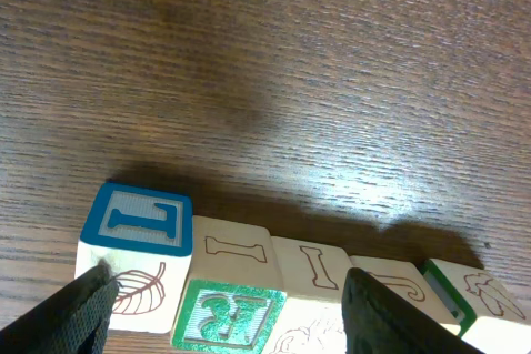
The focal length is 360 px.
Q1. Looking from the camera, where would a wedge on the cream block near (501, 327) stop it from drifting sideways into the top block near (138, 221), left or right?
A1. Left

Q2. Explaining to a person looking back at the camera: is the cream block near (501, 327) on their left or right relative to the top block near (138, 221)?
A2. Left

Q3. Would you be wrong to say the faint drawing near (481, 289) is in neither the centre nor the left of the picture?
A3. No

